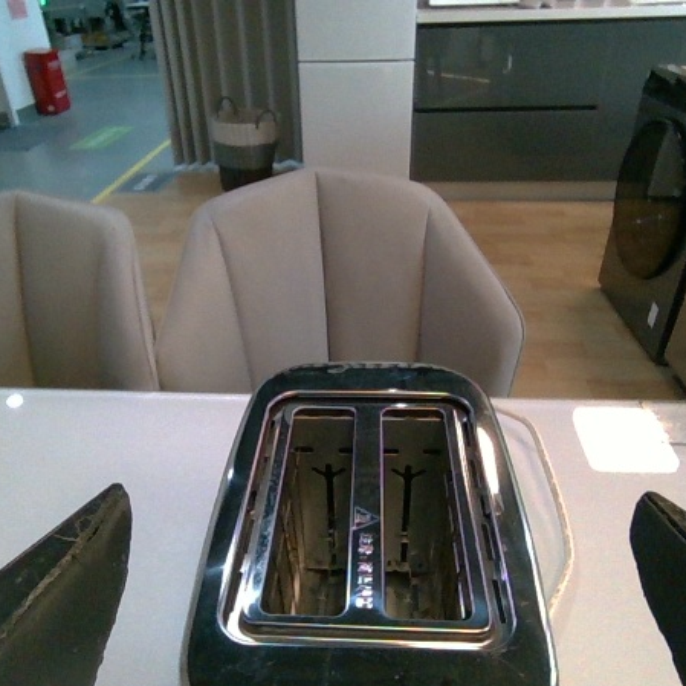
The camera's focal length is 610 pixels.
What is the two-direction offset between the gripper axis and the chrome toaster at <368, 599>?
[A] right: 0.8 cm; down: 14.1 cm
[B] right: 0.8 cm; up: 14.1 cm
[A] right: 0.8 cm; down: 14.1 cm
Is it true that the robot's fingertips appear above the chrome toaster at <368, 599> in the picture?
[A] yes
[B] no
[A] yes
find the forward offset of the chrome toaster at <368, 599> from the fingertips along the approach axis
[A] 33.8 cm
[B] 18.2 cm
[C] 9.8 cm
[C] 9.8 cm
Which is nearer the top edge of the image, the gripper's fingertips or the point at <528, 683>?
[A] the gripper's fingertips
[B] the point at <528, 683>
[A] the gripper's fingertips
